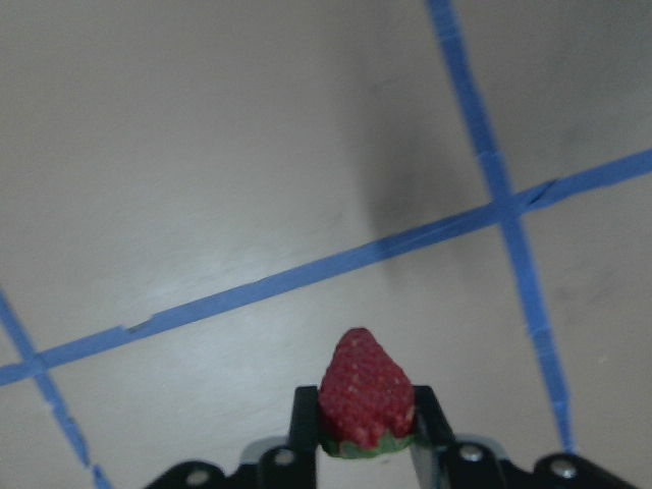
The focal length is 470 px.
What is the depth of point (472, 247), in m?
0.21
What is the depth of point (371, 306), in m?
0.22
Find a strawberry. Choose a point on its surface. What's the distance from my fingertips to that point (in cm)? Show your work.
Where the fingertips would meet: at (363, 416), depth ≈ 16.0 cm
Strawberry: at (365, 401), depth ≈ 13.0 cm
Ahead = object depth - fingertip depth = 13.0 - 16.0 = -3.0 cm
Right of the fingertips ≈ -0.2 cm
Down from the fingertips ≈ -1.5 cm
Distance = sqrt(ahead^2 + right^2 + down^2) = sqrt((-3.0)^2 + (-0.2)^2 + (-1.5)^2) = 3.4 cm
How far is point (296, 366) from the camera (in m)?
0.23
